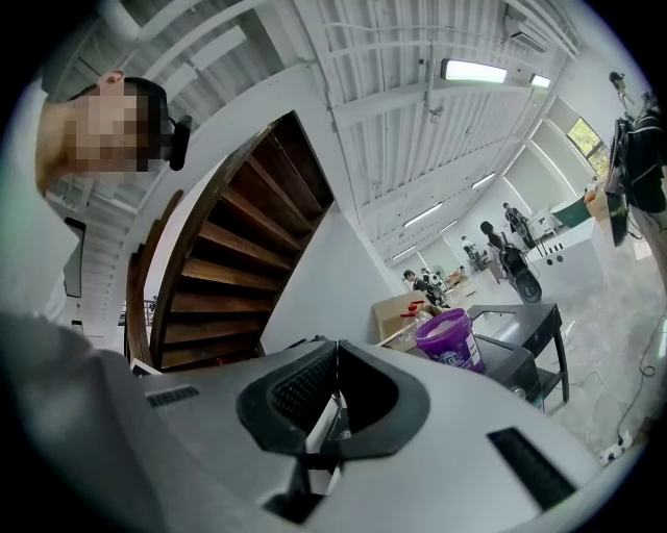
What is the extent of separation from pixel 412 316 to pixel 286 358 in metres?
1.047

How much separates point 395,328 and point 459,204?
4.192m

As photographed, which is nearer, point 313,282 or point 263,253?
point 263,253

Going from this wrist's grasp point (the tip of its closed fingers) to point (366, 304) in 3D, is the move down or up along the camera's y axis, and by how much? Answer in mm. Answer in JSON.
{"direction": "down", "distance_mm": 397}

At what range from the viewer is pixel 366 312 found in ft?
5.625

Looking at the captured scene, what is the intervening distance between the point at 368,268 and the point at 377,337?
0.803 meters

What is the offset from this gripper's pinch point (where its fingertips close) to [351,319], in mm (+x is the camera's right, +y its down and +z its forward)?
(170, 563, 1617)

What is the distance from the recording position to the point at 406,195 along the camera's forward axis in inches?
107.49

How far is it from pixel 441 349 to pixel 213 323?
1711mm

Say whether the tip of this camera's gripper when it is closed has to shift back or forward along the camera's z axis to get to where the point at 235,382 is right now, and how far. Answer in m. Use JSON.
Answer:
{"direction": "back", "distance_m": 0.061}

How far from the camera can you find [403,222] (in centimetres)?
399.0

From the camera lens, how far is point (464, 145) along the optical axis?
210.5cm

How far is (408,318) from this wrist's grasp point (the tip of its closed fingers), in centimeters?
109.6

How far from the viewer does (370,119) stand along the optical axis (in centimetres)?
126.2

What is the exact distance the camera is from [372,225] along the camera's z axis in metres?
3.459

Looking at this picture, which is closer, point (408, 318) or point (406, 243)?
point (408, 318)

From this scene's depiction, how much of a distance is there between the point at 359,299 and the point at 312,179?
1.423 metres

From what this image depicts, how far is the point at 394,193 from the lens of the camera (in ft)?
8.519

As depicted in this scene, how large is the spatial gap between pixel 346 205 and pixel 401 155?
112.1 centimetres

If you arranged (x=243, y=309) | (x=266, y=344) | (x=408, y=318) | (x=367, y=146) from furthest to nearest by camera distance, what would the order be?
(x=266, y=344), (x=367, y=146), (x=243, y=309), (x=408, y=318)

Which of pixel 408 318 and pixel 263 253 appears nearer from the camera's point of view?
pixel 408 318

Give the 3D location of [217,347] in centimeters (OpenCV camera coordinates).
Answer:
(-125.4, 86.5, 130.5)

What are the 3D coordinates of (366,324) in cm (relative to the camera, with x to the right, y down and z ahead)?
(32.5, 66.9, 168.9)

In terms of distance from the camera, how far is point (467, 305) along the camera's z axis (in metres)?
3.560

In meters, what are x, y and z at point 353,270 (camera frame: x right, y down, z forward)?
(0.193, 0.064, 1.829)

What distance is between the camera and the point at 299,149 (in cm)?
118.1

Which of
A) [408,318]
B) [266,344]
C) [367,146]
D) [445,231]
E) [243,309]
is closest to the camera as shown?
[408,318]
